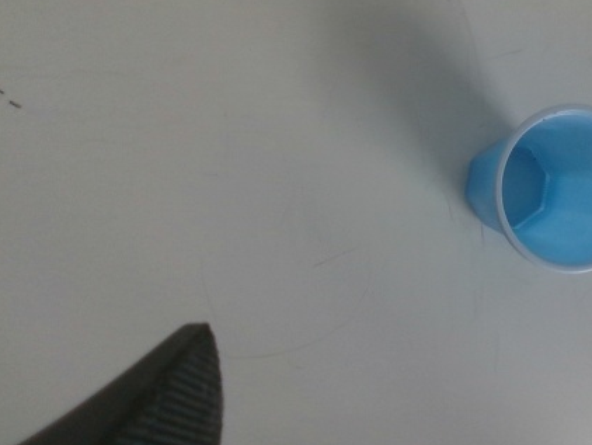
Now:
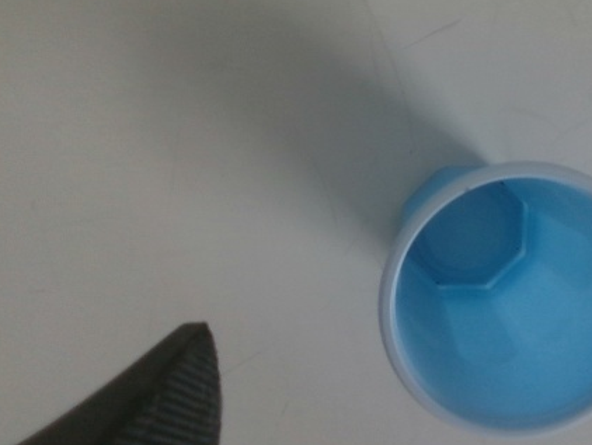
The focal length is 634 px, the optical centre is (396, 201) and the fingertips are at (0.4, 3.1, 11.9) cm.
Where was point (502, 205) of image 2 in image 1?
[534, 171]
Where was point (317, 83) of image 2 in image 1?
[430, 72]
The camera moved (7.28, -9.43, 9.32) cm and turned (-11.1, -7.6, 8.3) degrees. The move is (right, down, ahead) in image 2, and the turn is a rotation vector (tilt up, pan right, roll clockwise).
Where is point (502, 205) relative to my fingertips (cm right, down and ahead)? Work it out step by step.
In image 1: (534, 171)
Lens distortion: small
Corrected for the turn = (534, 171) rotated by (11.1, 7.6, -8.3) degrees = (616, 14)
Disparity in y = 14 − 205 = -191 px
Pixels from centre = 14 − 201 = -187 px
Depth = (focal length × move down − pixels from centre × move ahead) ÷ disparity = (634 × (-9.43) − (-187) × 9.32) ÷ (-191) = (-5978.62 − (-1742.84)) ÷ (-191) = -4235.78 ÷ (-191) = 22.2 cm
Right of the camera = (x − centre x) × depth ÷ focal length = (502 − 396) × 22.2 ÷ 634 = 3.7 cm
Down from the camera = (y − centre y) × depth ÷ focal length = (205 − 201) × 22.2 ÷ 634 = 0.1 cm
Offset = (right, down, depth) − fingertips = (3.7, 0.1, 22.2) − (0.4, 3.1, 11.9) = (3.3, -3.0, 10.3) cm
Is that point where the fingertips would close? no
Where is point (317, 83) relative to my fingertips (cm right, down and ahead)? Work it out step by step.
In image 1: (430, 72)
Lens distortion: small
Corrected for the turn = (430, 72) rotated by (11.1, 7.6, -8.3) degrees = (490, -76)
Disparity in x = 490 − 317 = 173 px
Pixels from centre = 490 − 396 = 94 px
Depth = (focal length × move right − pixels from centre × move ahead) ÷ disparity = (634 × 7.28 − 94 × 9.32) ÷ 173 = (4615.52 − 876.08) ÷ 173 = 3739.44 ÷ 173 = 21.6 cm
Right of the camera = (x − centre x) × depth ÷ focal length = (317 − 396) × 21.6 ÷ 634 = -2.7 cm
Down from the camera = (y − centre y) × depth ÷ focal length = (83 − 201) × 21.6 ÷ 634 = -4.0 cm
Offset = (right, down, depth) − fingertips = (-2.7, -4.0, 21.6) − (0.4, 3.1, 11.9) = (-3.1, -7.1, 9.7) cm
Is that point where the fingertips would close? no
